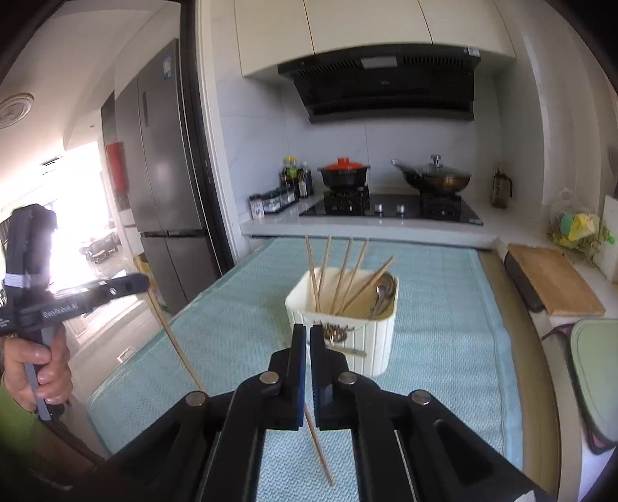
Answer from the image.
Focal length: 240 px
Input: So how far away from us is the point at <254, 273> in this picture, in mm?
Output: Roughly 718 mm.
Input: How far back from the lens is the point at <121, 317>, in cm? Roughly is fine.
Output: Maybe 225 cm.
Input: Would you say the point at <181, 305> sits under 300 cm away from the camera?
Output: yes
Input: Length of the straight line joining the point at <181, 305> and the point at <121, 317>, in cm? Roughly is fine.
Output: Around 158 cm, point to point.
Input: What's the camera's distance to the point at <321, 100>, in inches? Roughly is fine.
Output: Around 39 in.
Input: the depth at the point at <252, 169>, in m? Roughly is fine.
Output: Roughly 1.06 m.
